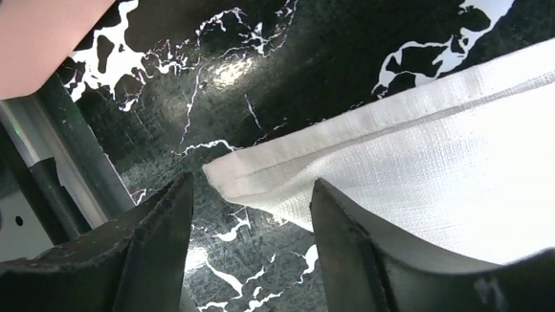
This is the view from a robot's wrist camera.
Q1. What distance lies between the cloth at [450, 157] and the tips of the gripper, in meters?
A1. 0.075

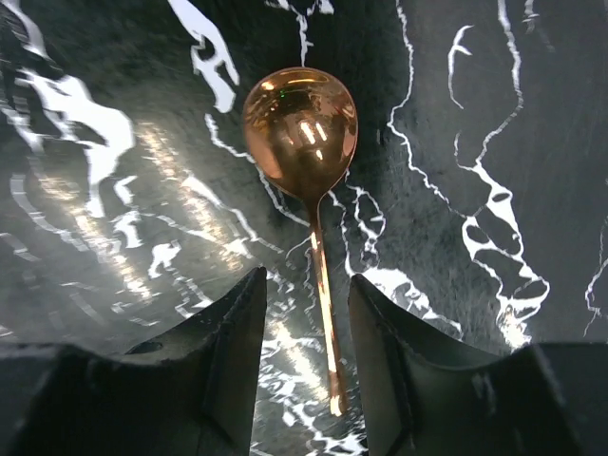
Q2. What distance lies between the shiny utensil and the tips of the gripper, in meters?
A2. 0.065

